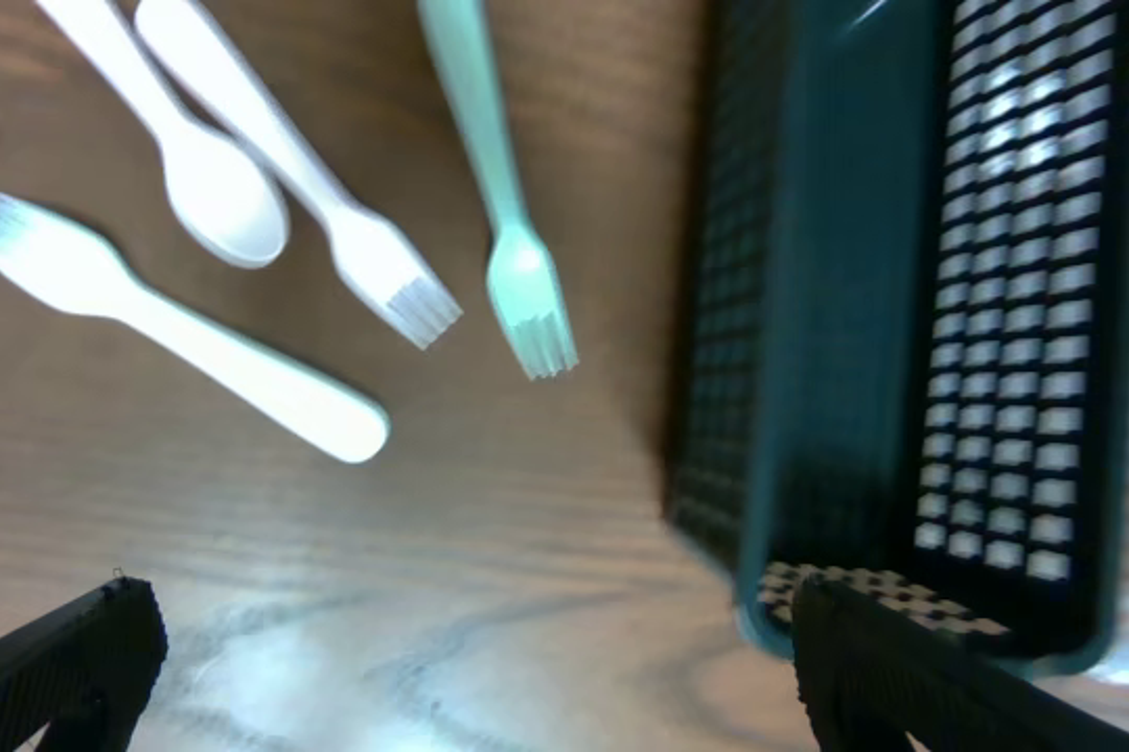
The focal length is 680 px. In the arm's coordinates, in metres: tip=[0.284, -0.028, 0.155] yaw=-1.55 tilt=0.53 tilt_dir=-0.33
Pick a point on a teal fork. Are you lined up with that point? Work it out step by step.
Teal fork: pixel (527, 303)
Where the gripper would land: (376, 481)
Gap right in the image ≈ 0.057 m
Gap up in the image ≈ 0.070 m
Image right, in the arm's axes = (cos(yaw), sin(yaw)) = (cos(-1.55), sin(-1.55)) = (0.021, -1.000)
Image up, in the arm's axes = (-sin(yaw), cos(yaw)) = (1.000, 0.021)
Move = gap right × image right + gap up × image up = 0.057 × (0.021, -1.000) + 0.070 × (1.000, 0.021) = (0.071, -0.056) m
Goal = tip + move = (0.284, -0.028) + (0.071, -0.056) = (0.355, -0.084) m
Length of the move = √(0.071² + (-0.056)²) = 0.090 m
Lined up (within 0.02 m)? 0.090 ≥ 0.02, so no
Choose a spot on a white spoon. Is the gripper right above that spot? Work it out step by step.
White spoon: pixel (228, 209)
Where the gripper would land: (376, 481)
Gap right in the image ≈ -0.055 m
Gap up in the image ≈ 0.099 m
Image right, in the arm's axes = (cos(yaw), sin(yaw)) = (cos(-1.55), sin(-1.55)) = (0.021, -1.000)
Image up, in the arm's axes = (-sin(yaw), cos(yaw)) = (1.000, 0.021)
Move = gap right × image right + gap up × image up = -0.055 × (0.021, -1.000) + 0.099 × (1.000, 0.021) = (0.098, 0.057) m
Goal = tip + move = (0.284, -0.028) + (0.098, 0.057) = (0.382, 0.029) m
Length of the move = √(0.098² + 0.057²) = 0.113 m
Lined up (within 0.02 m)? 0.113 ≥ 0.02, so no
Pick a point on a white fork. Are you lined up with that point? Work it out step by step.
White fork: pixel (57, 260)
Where the gripper would land: (376, 481)
Gap right in the image ≈ -0.112 m
Gap up in the image ≈ 0.078 m
Image right, in the arm's axes = (cos(yaw), sin(yaw)) = (cos(-1.55), sin(-1.55)) = (0.021, -1.000)
Image up, in the arm's axes = (-sin(yaw), cos(yaw)) = (1.000, 0.021)
Move = gap right × image right + gap up × image up = -0.112 × (0.021, -1.000) + 0.078 × (1.000, 0.021) = (0.076, 0.114) m
Goal = tip + move = (0.284, -0.028) + (0.076, 0.114) = (0.360, 0.086) m
Length of the move = √(0.076² + 0.114²) = 0.137 m
Lined up (within 0.02 m)? 0.137 ≥ 0.02, so no
